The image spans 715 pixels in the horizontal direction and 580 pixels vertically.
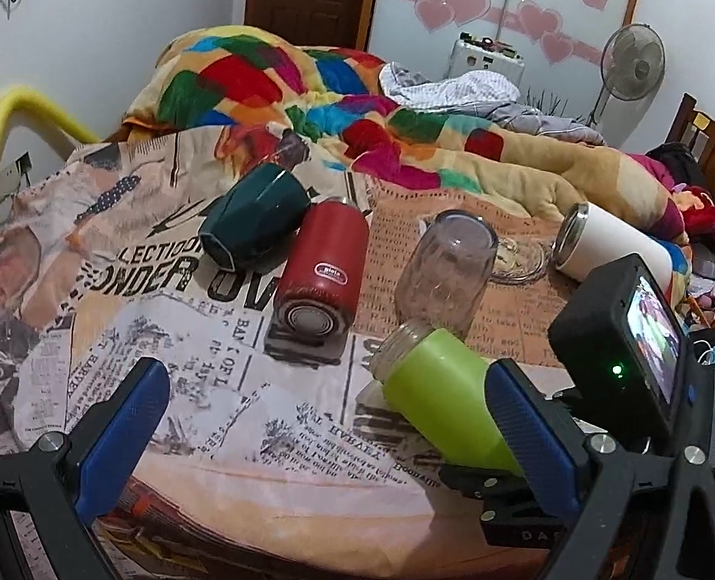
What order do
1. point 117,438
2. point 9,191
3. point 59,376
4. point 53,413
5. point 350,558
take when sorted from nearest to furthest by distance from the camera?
1. point 117,438
2. point 350,558
3. point 53,413
4. point 59,376
5. point 9,191

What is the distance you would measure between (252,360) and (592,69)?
2.448 m

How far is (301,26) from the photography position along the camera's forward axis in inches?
88.18

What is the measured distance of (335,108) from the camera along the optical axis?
2.647 feet

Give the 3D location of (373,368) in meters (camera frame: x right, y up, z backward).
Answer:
(0.011, -0.051, -0.241)

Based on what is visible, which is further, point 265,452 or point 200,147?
point 200,147

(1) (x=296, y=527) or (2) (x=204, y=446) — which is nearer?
(1) (x=296, y=527)

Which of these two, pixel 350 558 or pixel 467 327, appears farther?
pixel 467 327

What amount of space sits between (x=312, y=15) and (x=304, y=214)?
2642mm

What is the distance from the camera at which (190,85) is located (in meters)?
0.624

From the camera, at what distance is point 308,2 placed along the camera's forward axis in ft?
6.902

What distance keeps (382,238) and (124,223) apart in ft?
1.164

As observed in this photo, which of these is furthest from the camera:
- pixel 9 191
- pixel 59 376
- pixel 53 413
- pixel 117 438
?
pixel 9 191

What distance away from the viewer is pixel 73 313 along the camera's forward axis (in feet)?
0.997

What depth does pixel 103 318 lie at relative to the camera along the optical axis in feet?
0.991

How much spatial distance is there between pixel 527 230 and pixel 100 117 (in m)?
1.628

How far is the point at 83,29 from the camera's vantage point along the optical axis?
0.889 meters

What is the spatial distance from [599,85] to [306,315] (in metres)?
2.443

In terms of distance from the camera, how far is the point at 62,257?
0.345 meters

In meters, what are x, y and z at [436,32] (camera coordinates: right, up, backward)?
(0.469, 1.404, -1.722)

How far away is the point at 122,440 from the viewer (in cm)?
7.8

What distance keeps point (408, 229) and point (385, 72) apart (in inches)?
31.22

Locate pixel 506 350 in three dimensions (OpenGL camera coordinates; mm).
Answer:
(129, -54, -310)
